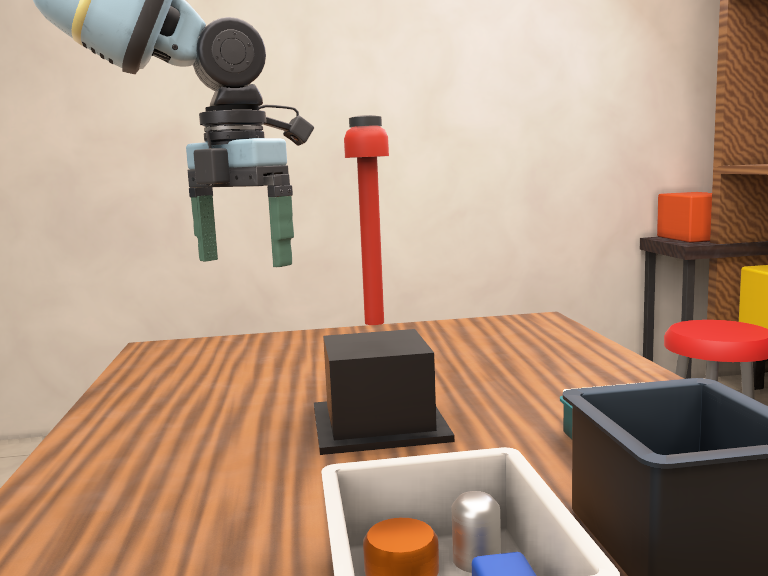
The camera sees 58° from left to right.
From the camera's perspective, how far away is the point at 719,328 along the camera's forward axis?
2.736 metres

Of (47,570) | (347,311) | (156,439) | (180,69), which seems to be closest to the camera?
(47,570)

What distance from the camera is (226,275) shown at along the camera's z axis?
3321 mm

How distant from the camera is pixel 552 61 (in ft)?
11.048

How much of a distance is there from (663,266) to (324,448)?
10.278 ft

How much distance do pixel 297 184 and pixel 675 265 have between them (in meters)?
1.987

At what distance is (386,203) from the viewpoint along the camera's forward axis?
337.0 centimetres

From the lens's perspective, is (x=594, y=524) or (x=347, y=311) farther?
(x=347, y=311)

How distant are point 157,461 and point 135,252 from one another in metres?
2.514

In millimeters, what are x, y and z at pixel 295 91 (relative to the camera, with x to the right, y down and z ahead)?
(-408, -905, 3224)

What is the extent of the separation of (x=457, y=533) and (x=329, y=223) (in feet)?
9.156

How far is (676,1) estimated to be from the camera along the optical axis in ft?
11.165

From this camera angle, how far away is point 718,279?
10.647ft

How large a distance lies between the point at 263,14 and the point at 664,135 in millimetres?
2036

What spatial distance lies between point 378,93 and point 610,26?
117.8cm

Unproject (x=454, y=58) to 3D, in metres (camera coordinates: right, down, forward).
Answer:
(0.333, -1.082, 3.300)

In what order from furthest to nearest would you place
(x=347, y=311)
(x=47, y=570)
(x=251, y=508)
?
(x=347, y=311)
(x=251, y=508)
(x=47, y=570)

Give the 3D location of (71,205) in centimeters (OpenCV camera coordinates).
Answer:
(-141.6, -37.4, 317.0)

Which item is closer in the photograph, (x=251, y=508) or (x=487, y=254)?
(x=251, y=508)

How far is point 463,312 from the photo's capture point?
3517mm

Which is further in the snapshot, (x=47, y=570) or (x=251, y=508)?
(x=251, y=508)

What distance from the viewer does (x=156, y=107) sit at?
3151 millimetres

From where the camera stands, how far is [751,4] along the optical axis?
3.046 meters
